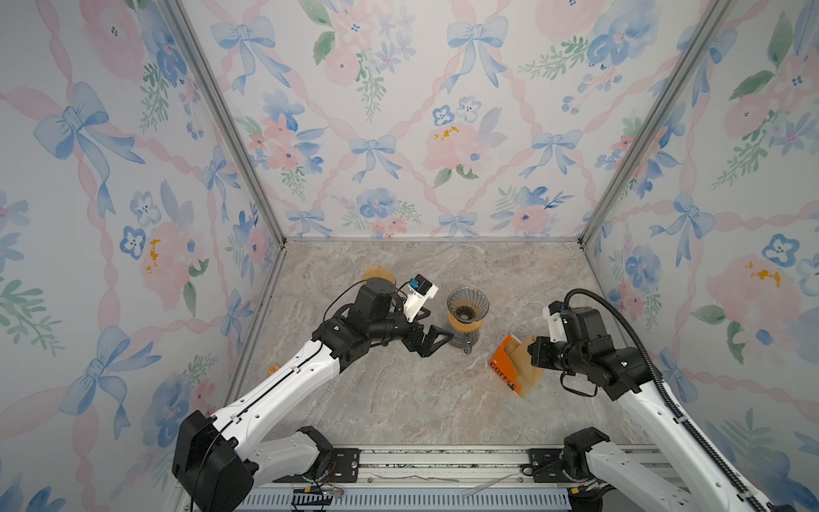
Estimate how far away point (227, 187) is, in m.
0.94
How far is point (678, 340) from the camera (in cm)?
83.5
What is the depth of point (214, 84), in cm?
83.2
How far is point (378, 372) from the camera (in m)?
0.91
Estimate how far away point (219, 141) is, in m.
0.91
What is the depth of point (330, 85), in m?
0.86
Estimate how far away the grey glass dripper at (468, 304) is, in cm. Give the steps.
Opposite edges: (468, 286), (468, 323)
Real size: about 10.7 cm
Size in the image = 323 - 286 = 37 px
Focal length: about 320 px
Depth = focal length * real size / size in the image = 320 * 10.7 / 37 = 92.5 cm
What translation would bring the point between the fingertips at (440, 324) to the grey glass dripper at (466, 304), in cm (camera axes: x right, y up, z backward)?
8.7, 2.7, -17.9
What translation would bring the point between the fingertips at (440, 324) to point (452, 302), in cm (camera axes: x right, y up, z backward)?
4.4, 3.6, -14.5
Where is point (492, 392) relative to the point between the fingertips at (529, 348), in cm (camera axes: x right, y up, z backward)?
-6.9, -14.1, -9.2
